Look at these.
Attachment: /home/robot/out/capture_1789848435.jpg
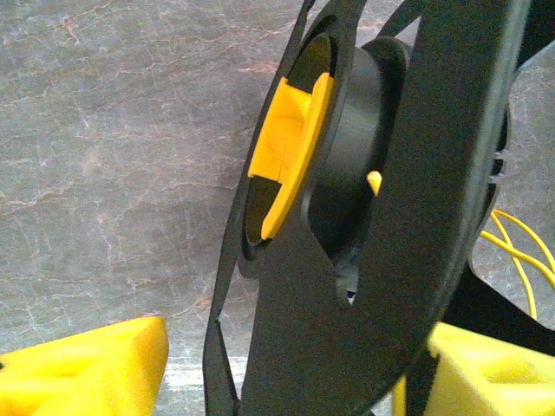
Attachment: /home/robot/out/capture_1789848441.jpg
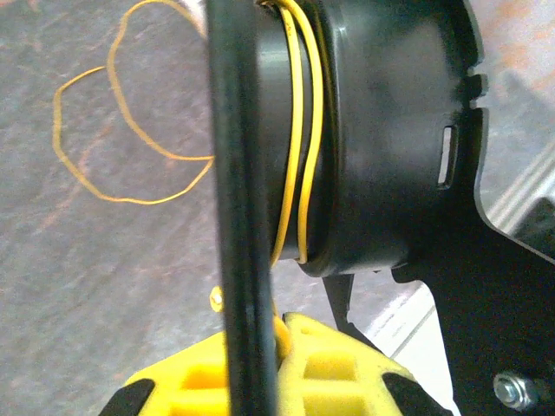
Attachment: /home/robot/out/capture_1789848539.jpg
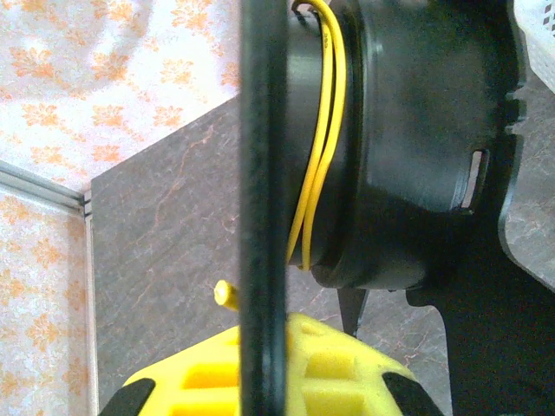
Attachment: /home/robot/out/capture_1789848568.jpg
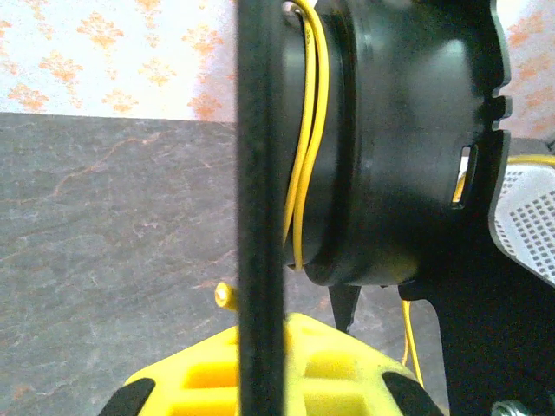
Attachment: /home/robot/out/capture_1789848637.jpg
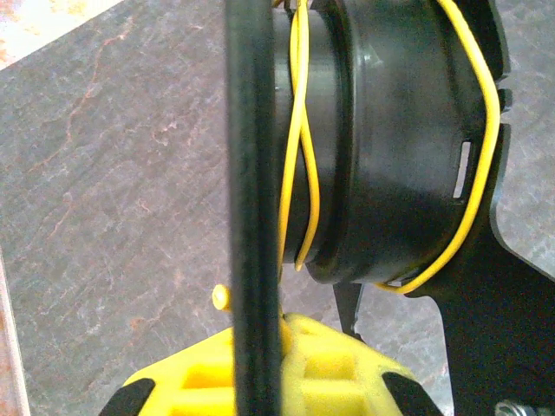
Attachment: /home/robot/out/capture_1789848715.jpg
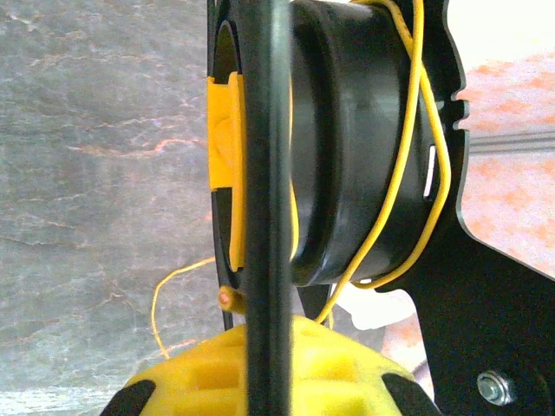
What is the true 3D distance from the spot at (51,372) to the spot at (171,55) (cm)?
37.9 cm
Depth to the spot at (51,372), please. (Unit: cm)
34.8 cm
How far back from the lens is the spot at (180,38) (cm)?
42.4 cm
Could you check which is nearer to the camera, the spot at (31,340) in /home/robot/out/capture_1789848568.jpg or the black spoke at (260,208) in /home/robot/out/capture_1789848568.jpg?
the black spoke at (260,208) in /home/robot/out/capture_1789848568.jpg
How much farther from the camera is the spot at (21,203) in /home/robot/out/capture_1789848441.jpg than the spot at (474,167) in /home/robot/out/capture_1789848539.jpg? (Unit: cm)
32.9 cm
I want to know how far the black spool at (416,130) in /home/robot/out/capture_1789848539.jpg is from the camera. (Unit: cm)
9.1 cm
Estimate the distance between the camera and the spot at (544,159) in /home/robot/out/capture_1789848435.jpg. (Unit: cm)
37.5 cm
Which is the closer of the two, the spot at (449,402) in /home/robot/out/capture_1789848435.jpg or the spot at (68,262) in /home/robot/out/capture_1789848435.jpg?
the spot at (449,402) in /home/robot/out/capture_1789848435.jpg
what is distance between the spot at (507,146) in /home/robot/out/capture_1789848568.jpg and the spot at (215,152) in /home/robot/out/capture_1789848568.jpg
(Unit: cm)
54.0 cm
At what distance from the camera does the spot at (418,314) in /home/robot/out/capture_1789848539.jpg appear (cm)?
37.2 cm
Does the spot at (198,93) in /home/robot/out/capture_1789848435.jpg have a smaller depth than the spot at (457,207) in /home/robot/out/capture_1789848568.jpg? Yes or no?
no
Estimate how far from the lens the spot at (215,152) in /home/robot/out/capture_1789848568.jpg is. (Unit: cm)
59.9 cm
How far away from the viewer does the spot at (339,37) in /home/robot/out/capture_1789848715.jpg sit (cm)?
9.4 cm
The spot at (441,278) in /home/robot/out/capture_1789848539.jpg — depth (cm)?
11.2 cm
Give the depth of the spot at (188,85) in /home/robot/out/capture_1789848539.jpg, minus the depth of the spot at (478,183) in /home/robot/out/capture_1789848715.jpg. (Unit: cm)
-26.7 cm
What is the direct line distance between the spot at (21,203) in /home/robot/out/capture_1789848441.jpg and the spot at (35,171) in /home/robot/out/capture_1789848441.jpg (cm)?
4.4 cm
